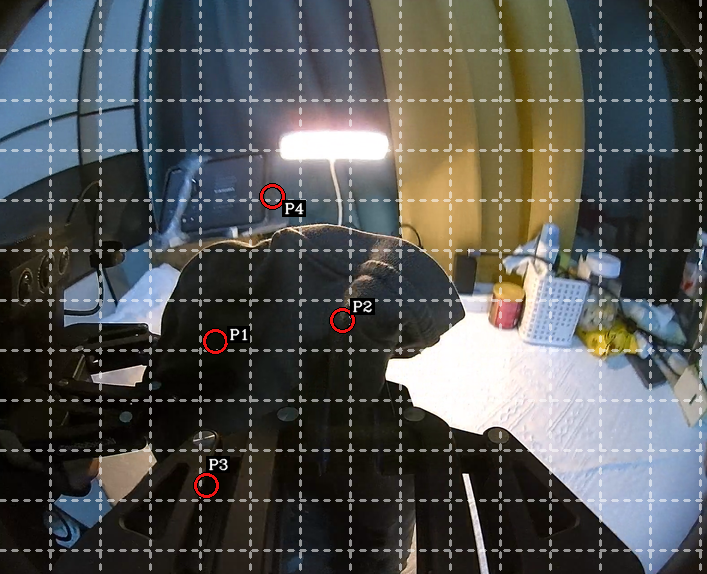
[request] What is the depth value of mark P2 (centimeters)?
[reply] 10.0
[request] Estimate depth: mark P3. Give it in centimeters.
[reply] 4.8
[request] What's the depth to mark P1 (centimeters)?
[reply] 13.7
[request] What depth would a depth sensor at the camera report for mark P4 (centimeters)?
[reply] 50.9
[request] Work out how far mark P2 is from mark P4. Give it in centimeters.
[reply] 47.6
